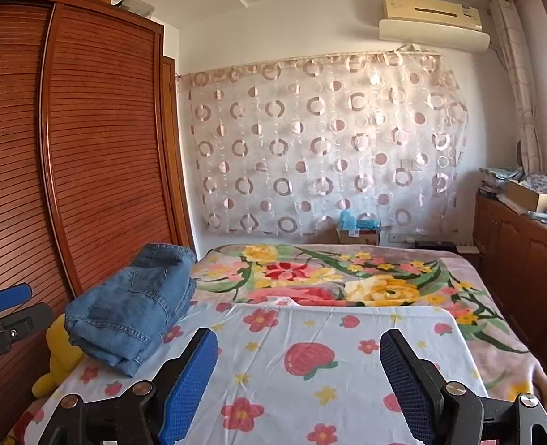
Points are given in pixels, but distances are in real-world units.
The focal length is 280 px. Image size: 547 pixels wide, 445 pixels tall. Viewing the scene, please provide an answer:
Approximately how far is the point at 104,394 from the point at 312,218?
1875 mm

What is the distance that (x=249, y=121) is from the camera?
6.587 ft

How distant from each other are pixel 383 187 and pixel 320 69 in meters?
0.97

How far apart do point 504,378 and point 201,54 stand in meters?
2.65

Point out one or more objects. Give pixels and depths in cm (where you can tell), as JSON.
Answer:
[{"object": "box", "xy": [358, 234], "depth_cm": 183.0}, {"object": "wooden louvred wardrobe", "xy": [55, 158]}]

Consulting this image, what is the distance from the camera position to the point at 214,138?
83.06 inches

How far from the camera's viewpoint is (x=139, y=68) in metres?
1.06

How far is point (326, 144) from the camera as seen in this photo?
1915 mm

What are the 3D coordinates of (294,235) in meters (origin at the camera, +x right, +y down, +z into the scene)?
(0.160, 0.100, 2.159)

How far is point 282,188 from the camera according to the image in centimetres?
208.7

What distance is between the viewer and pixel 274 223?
85.71 inches

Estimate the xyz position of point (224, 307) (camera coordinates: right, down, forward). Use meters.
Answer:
(-0.108, 0.180, 0.578)

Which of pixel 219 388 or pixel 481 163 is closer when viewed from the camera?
pixel 219 388

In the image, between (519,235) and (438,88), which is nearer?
(519,235)

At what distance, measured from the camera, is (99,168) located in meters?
0.92

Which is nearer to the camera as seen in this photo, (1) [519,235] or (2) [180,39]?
(1) [519,235]

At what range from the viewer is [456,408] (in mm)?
54

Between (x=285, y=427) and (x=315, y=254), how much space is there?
116.0 centimetres
